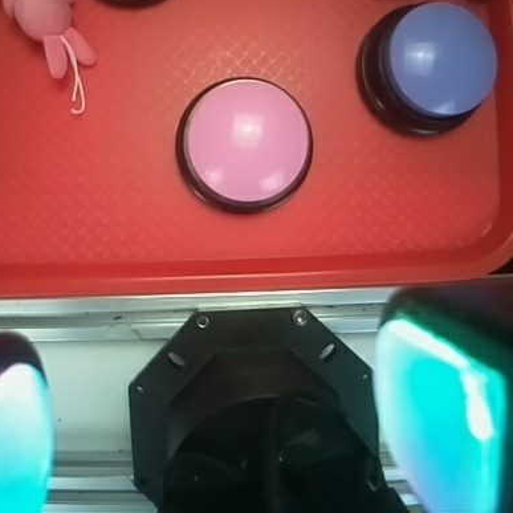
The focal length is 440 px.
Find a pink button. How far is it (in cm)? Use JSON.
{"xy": [244, 134], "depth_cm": 25.1}
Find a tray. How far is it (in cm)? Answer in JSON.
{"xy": [41, 200], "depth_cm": 28.3}
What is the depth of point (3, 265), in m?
0.28
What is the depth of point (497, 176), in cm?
28.7
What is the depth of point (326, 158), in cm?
28.5
